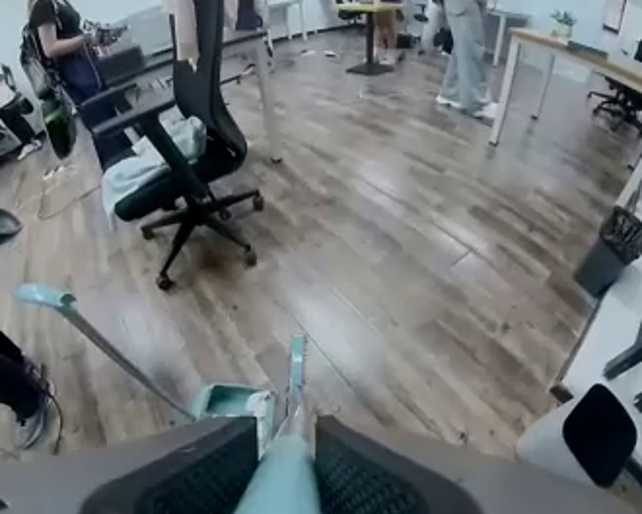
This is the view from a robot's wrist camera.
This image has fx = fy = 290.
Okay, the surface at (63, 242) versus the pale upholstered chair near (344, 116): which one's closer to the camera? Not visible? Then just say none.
none
Give the pixel coordinates of a black office chair. Not visible? Then just say none.
(181, 168)
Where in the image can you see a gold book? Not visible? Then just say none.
none
I need the actual distance from the surface at (390, 322) to the surface at (195, 98), not the on-screen one. A rough figure will do.
111 cm
